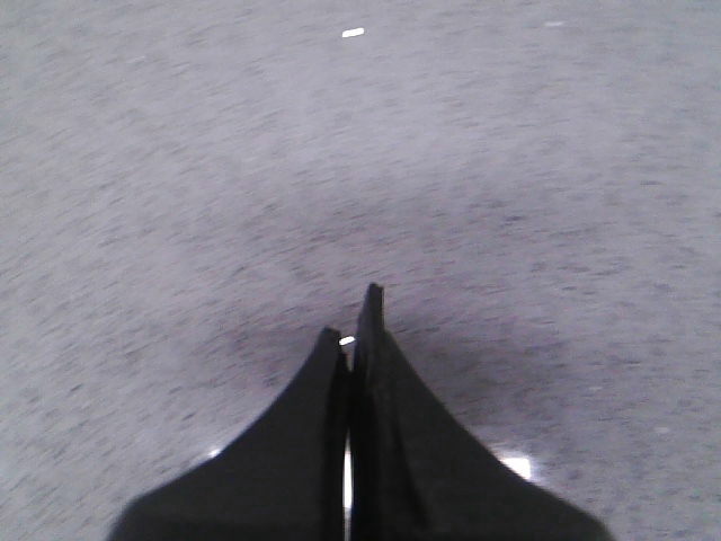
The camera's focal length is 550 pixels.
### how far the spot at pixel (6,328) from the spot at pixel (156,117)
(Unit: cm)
~12.4 cm

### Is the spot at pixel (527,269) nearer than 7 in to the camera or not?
no

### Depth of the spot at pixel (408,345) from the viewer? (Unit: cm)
~25.2 cm

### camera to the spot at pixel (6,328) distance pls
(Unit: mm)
~265 mm

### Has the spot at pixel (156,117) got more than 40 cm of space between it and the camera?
no

